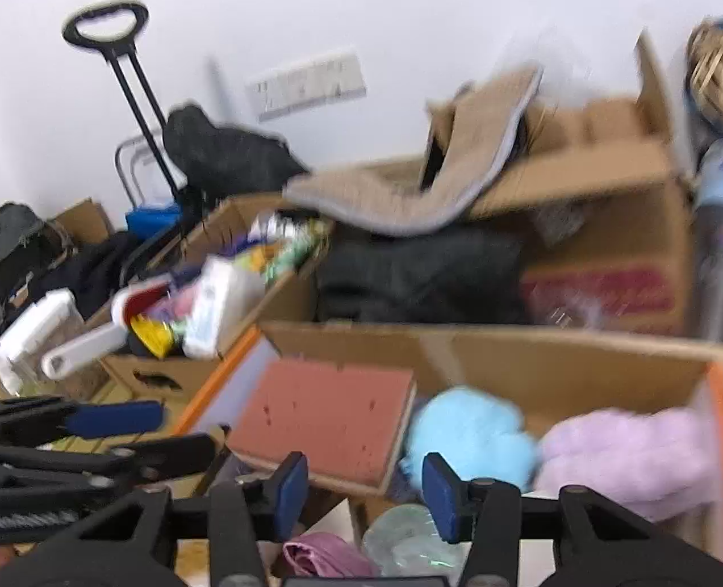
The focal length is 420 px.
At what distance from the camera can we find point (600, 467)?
178 millimetres

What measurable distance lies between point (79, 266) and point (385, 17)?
2.481ft

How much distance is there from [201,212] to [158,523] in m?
0.681

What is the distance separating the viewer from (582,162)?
1.013ft

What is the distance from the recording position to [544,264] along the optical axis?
386mm

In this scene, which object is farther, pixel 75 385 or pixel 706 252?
pixel 75 385

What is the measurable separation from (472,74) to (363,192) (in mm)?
403

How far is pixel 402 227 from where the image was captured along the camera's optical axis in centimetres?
34.0

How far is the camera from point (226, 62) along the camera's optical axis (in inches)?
30.50

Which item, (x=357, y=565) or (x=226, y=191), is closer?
(x=357, y=565)

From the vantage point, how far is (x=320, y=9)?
2.142ft

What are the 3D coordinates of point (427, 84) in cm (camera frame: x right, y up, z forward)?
(11.3, 37.7, 68.2)

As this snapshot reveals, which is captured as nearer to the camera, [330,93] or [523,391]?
[523,391]

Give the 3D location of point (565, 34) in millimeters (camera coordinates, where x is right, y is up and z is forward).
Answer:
(306, 417, 509)

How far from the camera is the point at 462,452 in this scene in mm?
213

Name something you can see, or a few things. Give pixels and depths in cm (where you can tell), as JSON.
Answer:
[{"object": "orange-edged cardboard box", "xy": [552, 350], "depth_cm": 22.7}, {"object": "pink cloth", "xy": [324, 557], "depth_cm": 14.6}, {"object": "light blue plush", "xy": [467, 436], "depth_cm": 21.8}, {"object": "trolley handle", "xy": [109, 27]}, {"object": "lilac plush", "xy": [632, 455], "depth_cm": 17.4}, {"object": "terracotta sponge block", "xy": [324, 416], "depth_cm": 22.7}]

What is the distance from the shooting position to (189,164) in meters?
0.666

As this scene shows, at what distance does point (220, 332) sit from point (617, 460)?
0.943 ft
